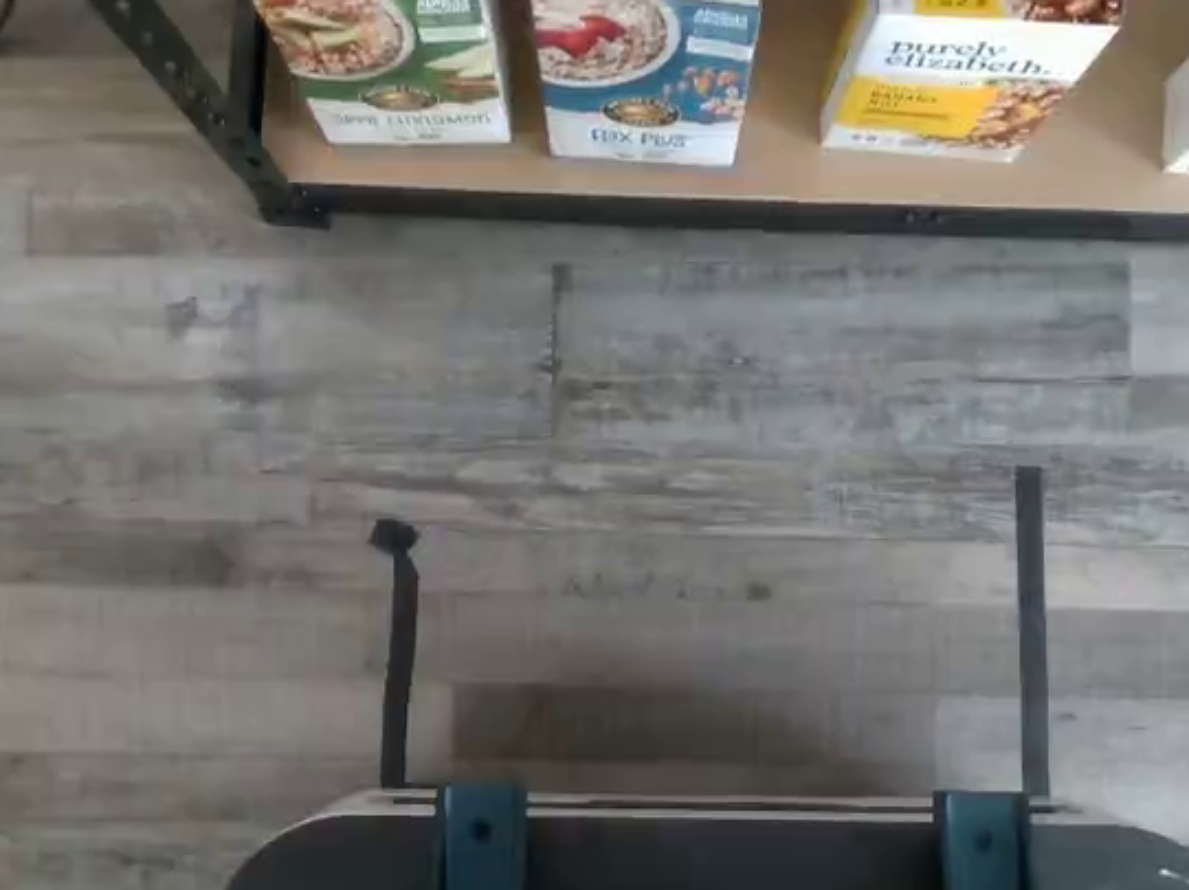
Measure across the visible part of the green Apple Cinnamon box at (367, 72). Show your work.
Physical span ≈ 12.8 cm
Opposite edges: (291, 72), (504, 72)
Span in pixels = 504 - 291 = 213 px
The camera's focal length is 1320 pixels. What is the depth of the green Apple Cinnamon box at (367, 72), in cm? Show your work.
Distance = focal length · physical span / span in pixels = 1320 · 12.8 / 213 = 79.3 cm
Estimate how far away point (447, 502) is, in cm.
98.1
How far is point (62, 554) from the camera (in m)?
0.989
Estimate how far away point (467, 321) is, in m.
0.989
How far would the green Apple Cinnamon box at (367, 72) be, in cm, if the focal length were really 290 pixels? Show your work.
Distance = focal length · physical span / span in pixels = 290 · 12.8 / 213 = 17.4 cm
